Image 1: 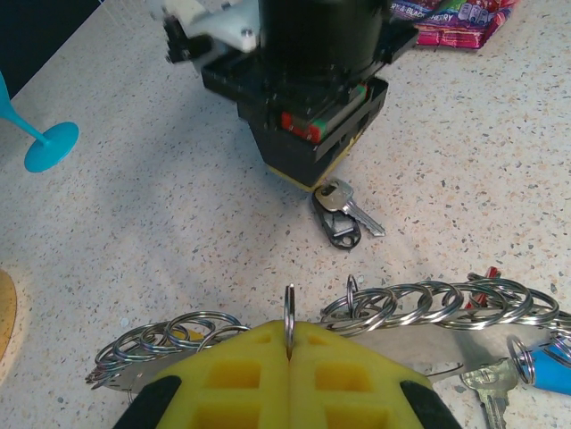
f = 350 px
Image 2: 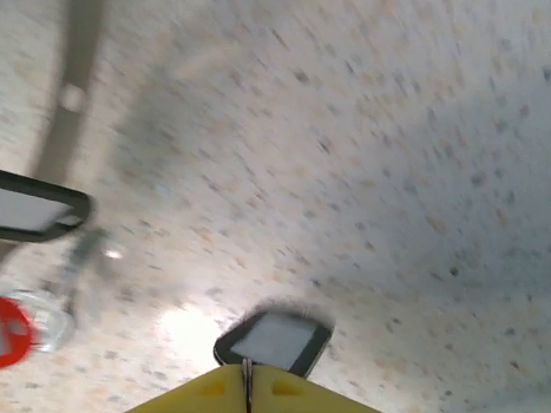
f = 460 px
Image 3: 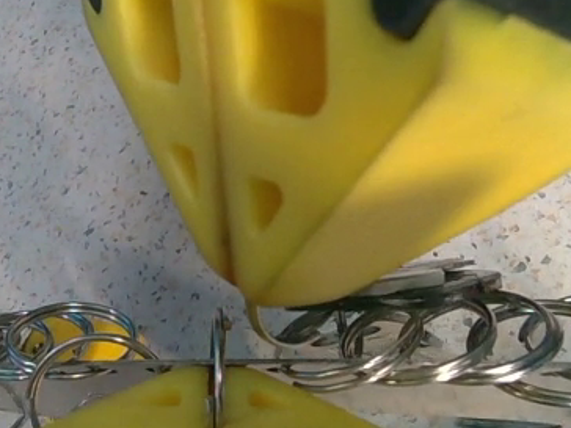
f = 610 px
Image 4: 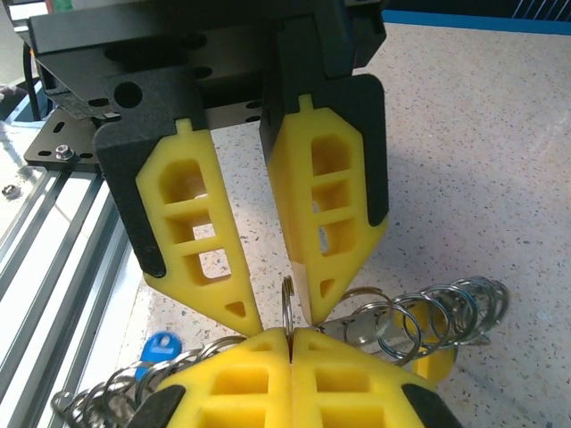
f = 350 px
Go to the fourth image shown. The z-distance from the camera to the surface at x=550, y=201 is 312 millimeters.
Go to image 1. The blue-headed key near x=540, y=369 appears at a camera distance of 160 millimeters.
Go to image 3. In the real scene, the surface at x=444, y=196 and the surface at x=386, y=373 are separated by 65 millimeters, point to point.
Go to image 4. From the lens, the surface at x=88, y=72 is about 83 millimeters away.
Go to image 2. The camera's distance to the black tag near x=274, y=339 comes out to 138 millimeters.
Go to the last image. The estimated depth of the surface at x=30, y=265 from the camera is 242 millimeters.
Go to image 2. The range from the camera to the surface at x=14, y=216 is 125 millimeters.
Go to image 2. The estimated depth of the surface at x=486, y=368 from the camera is 134 millimeters.
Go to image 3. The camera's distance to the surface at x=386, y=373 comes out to 112 millimeters.
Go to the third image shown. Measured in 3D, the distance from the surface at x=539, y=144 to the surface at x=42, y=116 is 277 millimeters.
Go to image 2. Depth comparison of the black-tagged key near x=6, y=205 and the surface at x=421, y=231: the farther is the surface at x=421, y=231.
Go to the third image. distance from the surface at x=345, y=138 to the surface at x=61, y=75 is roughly 282 millimeters
